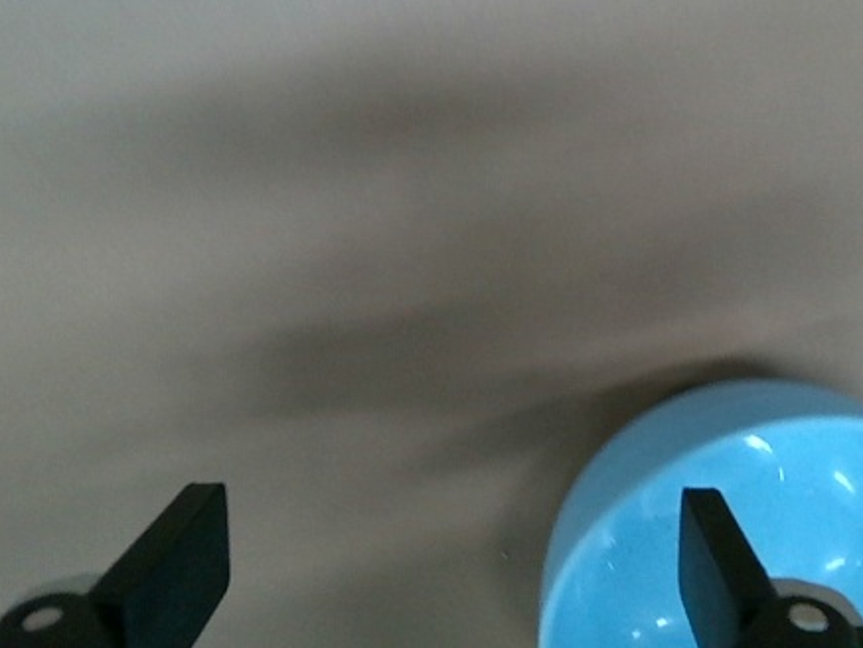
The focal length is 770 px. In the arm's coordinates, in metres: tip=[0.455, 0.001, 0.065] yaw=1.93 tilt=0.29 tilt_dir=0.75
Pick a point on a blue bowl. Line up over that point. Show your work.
Blue bowl: at (798, 512)
Where the gripper would land: (442, 333)
Error right in the picture ≈ 0.116 m
Error up in the picture ≈ -0.072 m
Picture right, in the arm's axes = (cos(yaw), sin(yaw)) = (cos(1.93), sin(1.93)) = (-0.352, 0.936)
Picture up, in the arm's axes = (-sin(yaw), cos(yaw)) = (-0.936, -0.352)
Move = error right × picture right + error up × picture up = 0.116 × (-0.352, 0.936) + (-0.072) × (-0.936, -0.352) = (0.027, 0.134) m
Target = tip + move = (0.455, 0.001) + (0.027, 0.134) = (0.482, 0.135) m
Length of the move = √(0.027² + 0.134²) = 0.137 m
Lined up before moving (within 0.02 m)? 0.137 ≥ 0.02, so no
